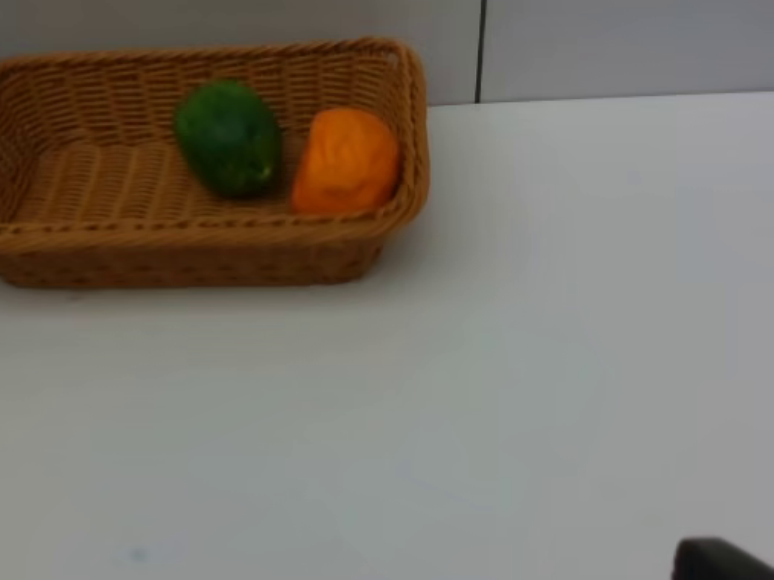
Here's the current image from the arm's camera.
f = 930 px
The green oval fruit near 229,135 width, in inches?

2.5 inches

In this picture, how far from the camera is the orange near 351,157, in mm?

559 millimeters

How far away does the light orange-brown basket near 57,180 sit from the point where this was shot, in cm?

66.6 centimeters

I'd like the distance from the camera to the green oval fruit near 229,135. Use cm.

59.9 centimeters

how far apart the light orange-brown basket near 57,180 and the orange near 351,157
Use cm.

23.0 centimeters

